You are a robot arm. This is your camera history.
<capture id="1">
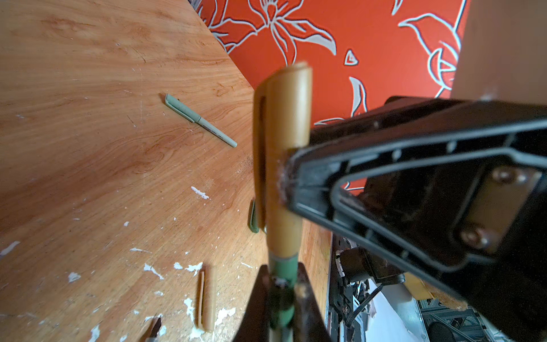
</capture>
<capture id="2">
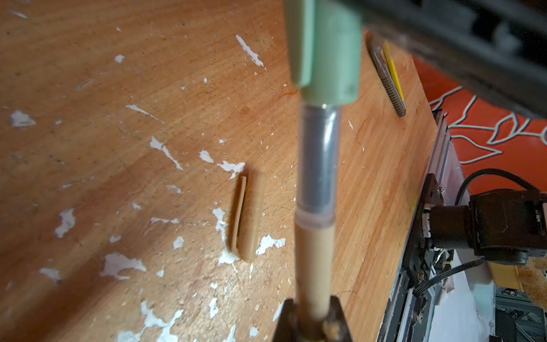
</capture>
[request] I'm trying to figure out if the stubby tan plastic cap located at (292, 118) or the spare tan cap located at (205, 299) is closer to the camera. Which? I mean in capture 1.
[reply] the stubby tan plastic cap
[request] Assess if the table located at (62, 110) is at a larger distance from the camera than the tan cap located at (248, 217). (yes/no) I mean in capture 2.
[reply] no
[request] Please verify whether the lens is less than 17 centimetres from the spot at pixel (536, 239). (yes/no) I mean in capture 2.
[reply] no
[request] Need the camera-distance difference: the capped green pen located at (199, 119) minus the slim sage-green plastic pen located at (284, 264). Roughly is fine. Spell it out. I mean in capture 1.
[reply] twenty-six centimetres
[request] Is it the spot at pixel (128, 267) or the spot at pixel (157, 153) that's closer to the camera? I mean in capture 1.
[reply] the spot at pixel (128, 267)
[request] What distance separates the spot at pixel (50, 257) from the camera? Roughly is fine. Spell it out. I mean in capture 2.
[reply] twelve centimetres
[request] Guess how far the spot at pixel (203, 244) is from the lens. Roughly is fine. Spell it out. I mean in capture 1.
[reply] twenty-four centimetres
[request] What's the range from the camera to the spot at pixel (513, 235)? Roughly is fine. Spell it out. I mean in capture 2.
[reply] twenty-six centimetres
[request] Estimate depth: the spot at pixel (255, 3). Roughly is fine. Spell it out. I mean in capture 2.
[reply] twenty-one centimetres
